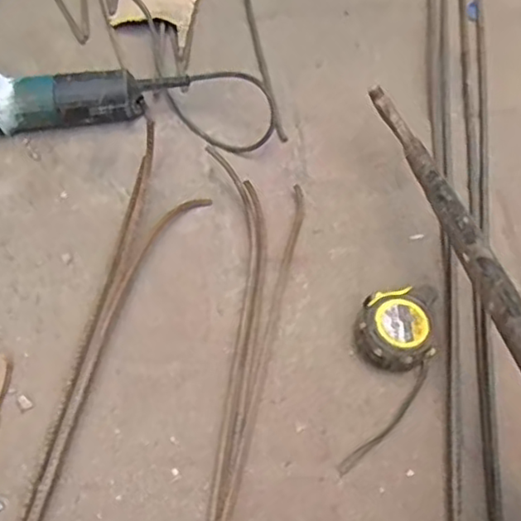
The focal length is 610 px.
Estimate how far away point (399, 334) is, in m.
0.58
